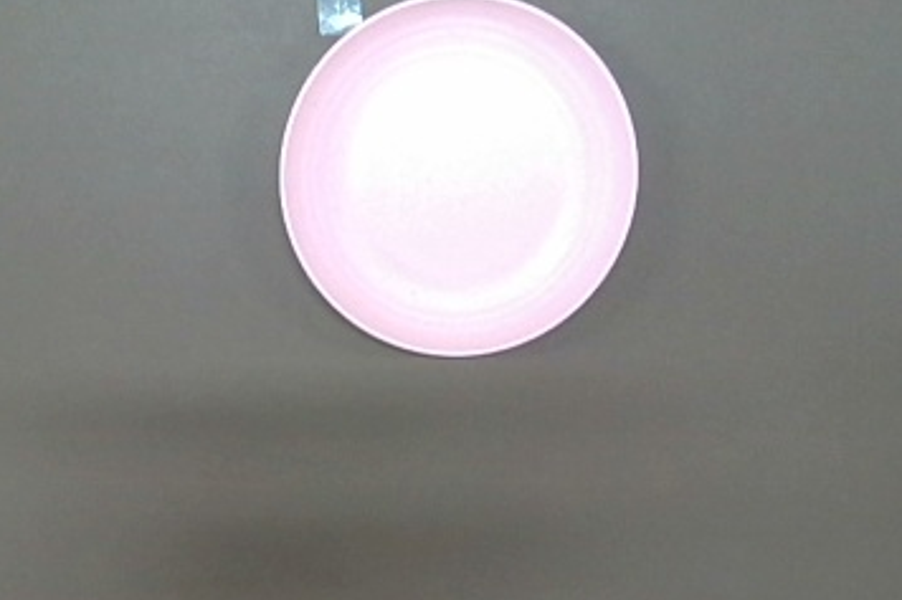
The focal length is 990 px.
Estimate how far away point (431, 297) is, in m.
0.571
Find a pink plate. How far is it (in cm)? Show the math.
Location: (457, 153)
Opposite edges: (282, 174), (637, 174)
Size in the image = 637 - 282 = 355 px
Actual size ≈ 19.7 cm
Depth = focal length × actual size / size in the image = 990 × 19.7 / 355 = 54.9 cm
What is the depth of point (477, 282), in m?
0.571
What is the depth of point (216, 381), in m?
0.590
